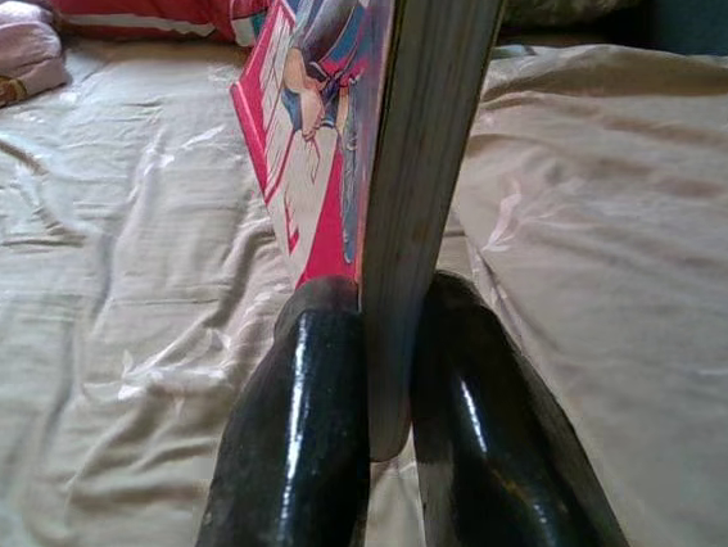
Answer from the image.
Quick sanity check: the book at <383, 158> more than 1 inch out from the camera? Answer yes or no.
yes

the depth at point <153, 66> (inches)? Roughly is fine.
36

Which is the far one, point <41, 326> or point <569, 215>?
point <41, 326>

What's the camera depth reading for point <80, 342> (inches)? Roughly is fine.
19

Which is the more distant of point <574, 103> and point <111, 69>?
point <111, 69>

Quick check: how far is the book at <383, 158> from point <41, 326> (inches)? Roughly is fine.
21

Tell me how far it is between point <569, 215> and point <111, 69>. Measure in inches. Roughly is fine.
34

